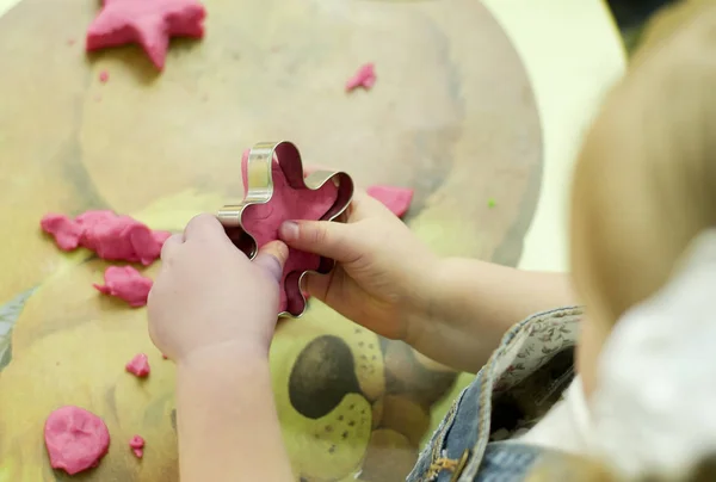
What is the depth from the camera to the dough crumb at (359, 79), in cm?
63.7
